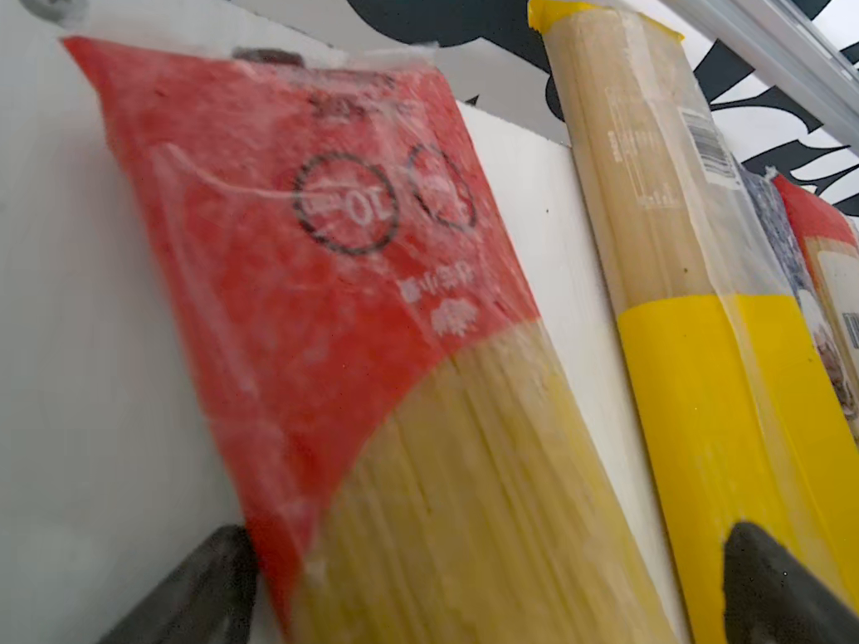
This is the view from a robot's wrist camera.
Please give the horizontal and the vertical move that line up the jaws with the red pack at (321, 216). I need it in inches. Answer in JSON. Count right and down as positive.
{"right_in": -1.2, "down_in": -1.8}
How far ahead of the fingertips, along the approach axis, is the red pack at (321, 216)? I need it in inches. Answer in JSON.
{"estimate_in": 1.3}
